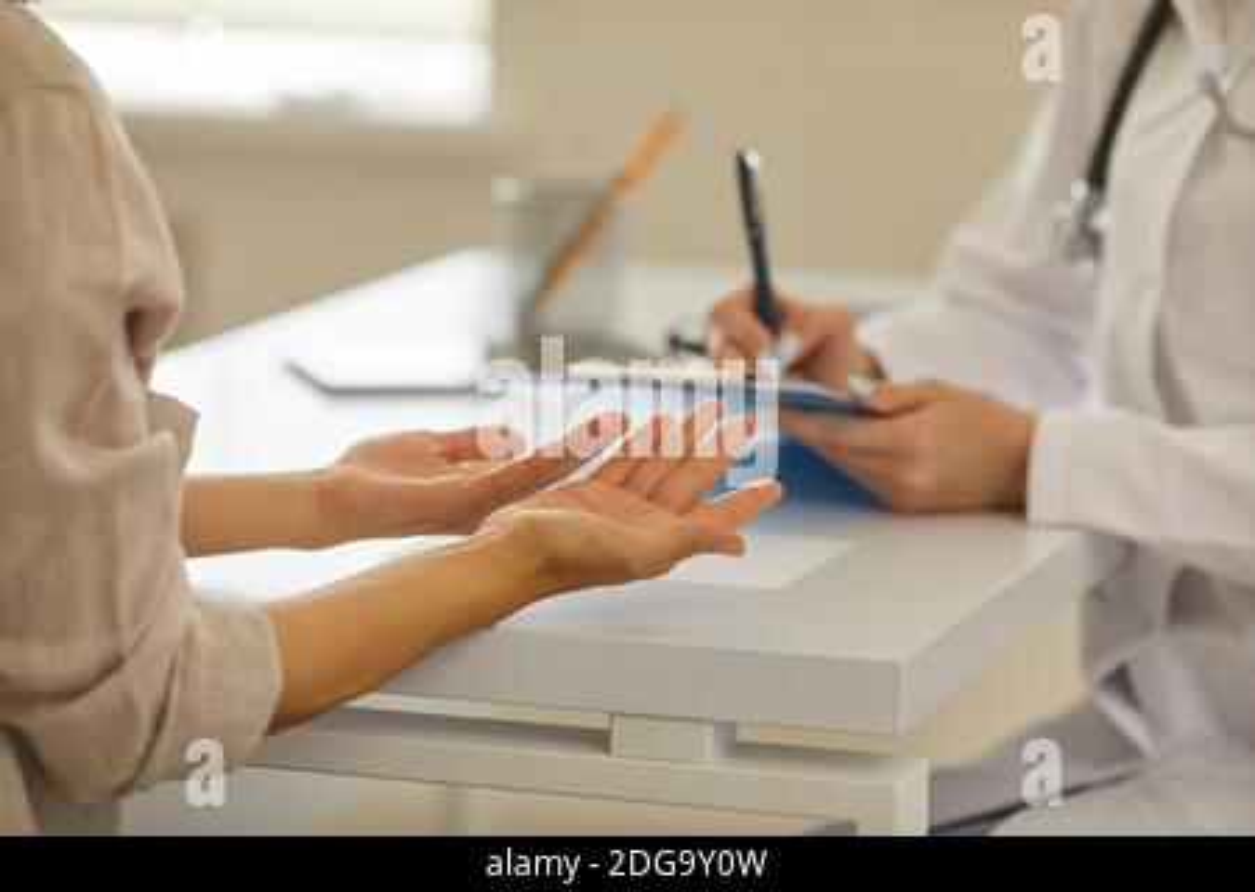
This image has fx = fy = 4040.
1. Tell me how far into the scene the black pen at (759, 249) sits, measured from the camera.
2.26 m.
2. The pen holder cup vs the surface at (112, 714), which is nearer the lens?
The surface at (112, 714).
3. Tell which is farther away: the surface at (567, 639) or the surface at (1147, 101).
The surface at (1147, 101).
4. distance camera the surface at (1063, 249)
2.43 m.
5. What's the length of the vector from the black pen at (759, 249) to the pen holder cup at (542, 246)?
0.43 m.
